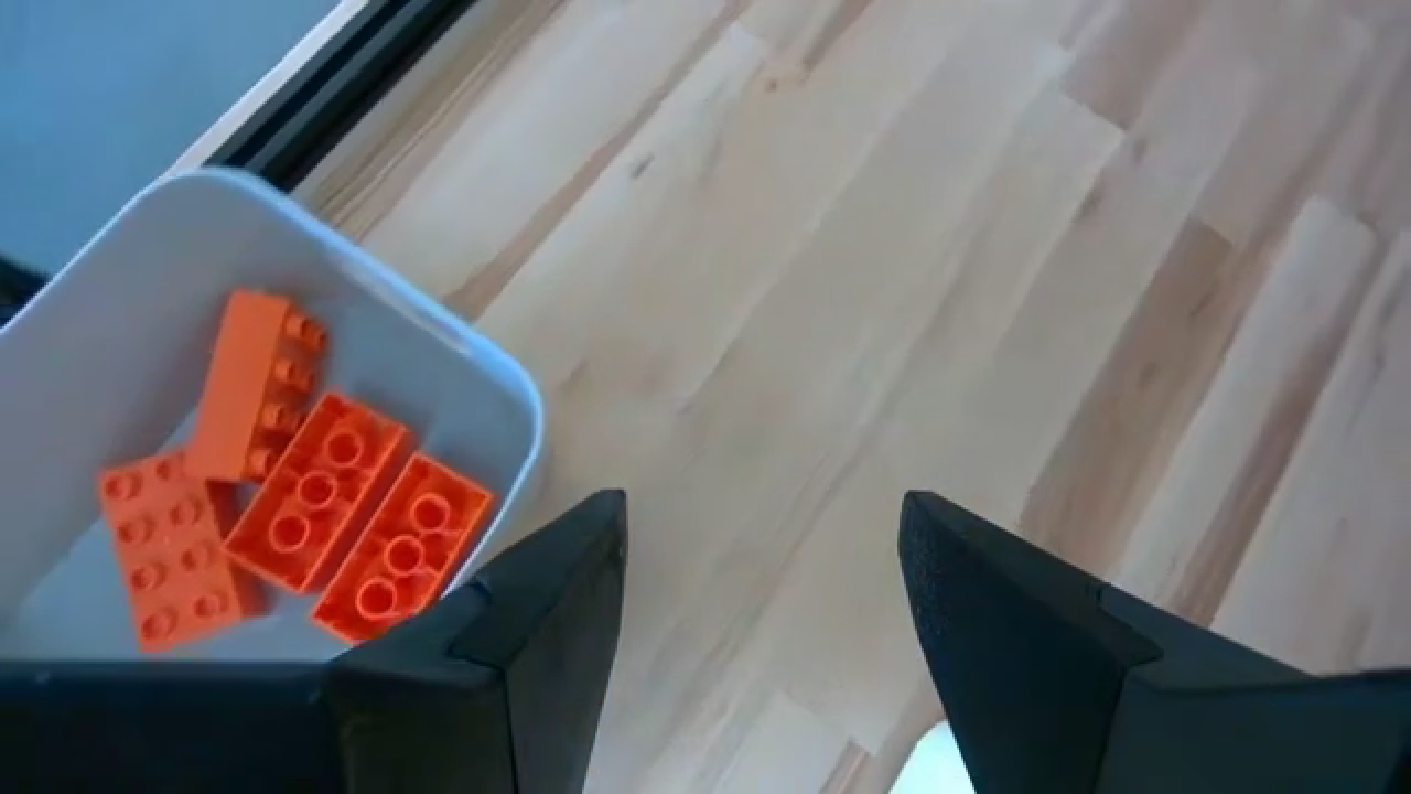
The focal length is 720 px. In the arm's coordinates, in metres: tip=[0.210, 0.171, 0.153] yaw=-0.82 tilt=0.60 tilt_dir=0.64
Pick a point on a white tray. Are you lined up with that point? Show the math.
White tray: at (104, 342)
Where the gripper would land if lowered vertically: (706, 564)
Offset right in the image ≈ -0.202 m
Offset up in the image ≈ 0.069 m
Image right, in the arm's axes = (cos(yaw), sin(yaw)) = (cos(-0.82), sin(-0.82)) = (0.682, -0.731)
Image up, in the arm's axes = (-sin(yaw), cos(yaw)) = (0.731, 0.682)
Move = offset right × image right + offset up × image up = -0.202 × (0.682, -0.731) + 0.069 × (0.731, 0.682) = (-0.087, 0.195) m
New position = tip + move = (0.210, 0.171) + (-0.087, 0.195) = (0.123, 0.366) m
Distance to move = √((-0.087)² + 0.195²) = 0.214 m
Lined up (within 0.02 m)? 0.214 ≥ 0.02, so no
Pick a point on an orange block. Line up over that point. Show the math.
Orange block: at (267, 360)
Where the gripper would land if lowered vertically: (706, 564)
Offset right in the image ≈ -0.156 m
Offset up in the image ≈ 0.067 m
Image right, in the arm's axes = (cos(yaw), sin(yaw)) = (cos(-0.82), sin(-0.82)) = (0.682, -0.731)
Image up, in the arm's axes = (-sin(yaw), cos(yaw)) = (0.731, 0.682)
Move = offset right × image right + offset up × image up = -0.156 × (0.682, -0.731) + 0.067 × (0.731, 0.682) = (-0.057, 0.160) m
New position = tip + move = (0.210, 0.171) + (-0.057, 0.160) = (0.153, 0.331) m
Distance to move = √((-0.057)² + 0.160²) = 0.170 m
Lined up already (within 0.02 m)? 0.170 ≥ 0.02, so no
